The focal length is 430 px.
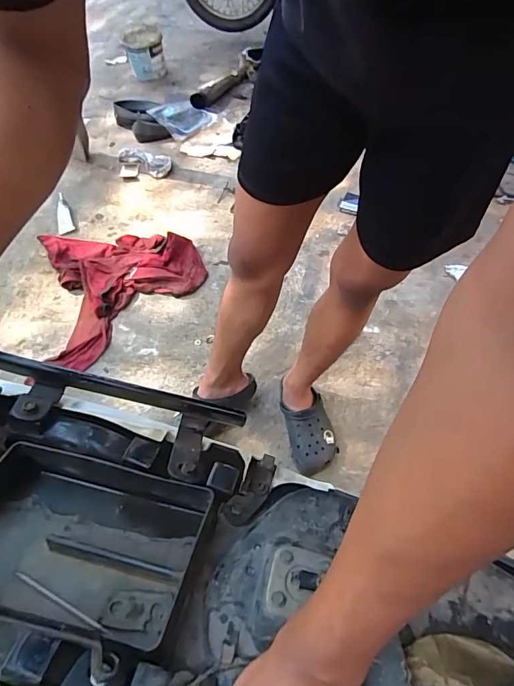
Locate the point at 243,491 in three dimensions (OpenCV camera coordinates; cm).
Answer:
(-1.3, 14.8, 43.9)

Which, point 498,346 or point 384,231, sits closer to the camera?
point 498,346

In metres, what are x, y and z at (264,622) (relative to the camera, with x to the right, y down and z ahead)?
(0.006, 0.214, 0.340)

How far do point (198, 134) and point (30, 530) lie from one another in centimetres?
203.2

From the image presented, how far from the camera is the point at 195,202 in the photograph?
5.802ft

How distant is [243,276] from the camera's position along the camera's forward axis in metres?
0.76

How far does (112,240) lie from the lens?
163.3cm

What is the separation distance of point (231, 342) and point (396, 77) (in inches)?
24.31

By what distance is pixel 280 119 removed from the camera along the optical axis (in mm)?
549

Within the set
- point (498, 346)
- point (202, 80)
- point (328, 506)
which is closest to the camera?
point (498, 346)

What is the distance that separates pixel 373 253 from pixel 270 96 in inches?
9.90

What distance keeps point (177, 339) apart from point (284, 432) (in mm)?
449

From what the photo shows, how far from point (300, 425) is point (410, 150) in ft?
2.42

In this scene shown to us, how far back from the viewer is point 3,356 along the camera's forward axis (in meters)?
0.43

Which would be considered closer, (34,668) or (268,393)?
(34,668)

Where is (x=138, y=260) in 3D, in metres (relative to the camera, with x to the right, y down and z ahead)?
(-0.418, -0.295, 1.546)

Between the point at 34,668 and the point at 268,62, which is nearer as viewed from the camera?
the point at 34,668

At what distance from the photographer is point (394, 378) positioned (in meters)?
1.22

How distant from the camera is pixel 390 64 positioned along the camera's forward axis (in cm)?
43.8

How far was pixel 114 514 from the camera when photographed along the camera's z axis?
0.41 metres

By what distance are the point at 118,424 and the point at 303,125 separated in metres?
0.43

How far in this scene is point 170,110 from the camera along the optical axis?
2.10 metres

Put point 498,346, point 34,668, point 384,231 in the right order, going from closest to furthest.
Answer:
point 498,346 → point 34,668 → point 384,231
